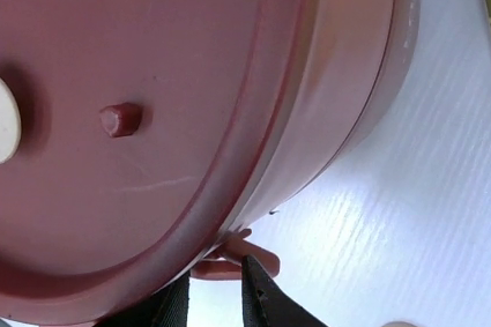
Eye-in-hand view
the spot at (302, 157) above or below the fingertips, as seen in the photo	above
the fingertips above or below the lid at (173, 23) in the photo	below
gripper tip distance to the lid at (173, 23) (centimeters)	8.8
